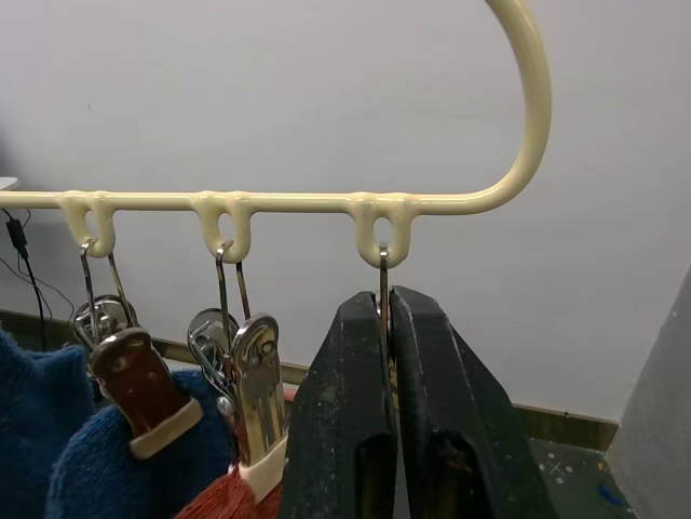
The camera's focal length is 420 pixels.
[INFO] more distant: pixel (315, 367) or pixel (241, 381): pixel (241, 381)
[INFO] distance camera to pixel (352, 374): 6.7 centimetres
[INFO] pixel (459, 346) camera range: 7.6 centimetres
